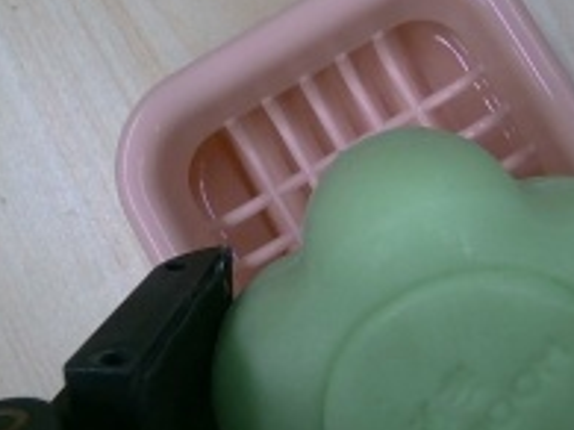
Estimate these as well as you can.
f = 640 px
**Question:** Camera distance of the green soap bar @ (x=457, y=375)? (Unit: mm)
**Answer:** 66

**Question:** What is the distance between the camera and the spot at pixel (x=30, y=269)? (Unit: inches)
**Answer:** 6.4

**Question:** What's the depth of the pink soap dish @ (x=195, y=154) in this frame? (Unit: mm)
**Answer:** 136

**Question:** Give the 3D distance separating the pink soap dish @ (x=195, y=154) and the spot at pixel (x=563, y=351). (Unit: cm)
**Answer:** 8.9

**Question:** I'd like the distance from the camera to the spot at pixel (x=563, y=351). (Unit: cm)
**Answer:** 6.5

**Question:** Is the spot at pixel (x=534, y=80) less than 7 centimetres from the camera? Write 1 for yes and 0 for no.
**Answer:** 0

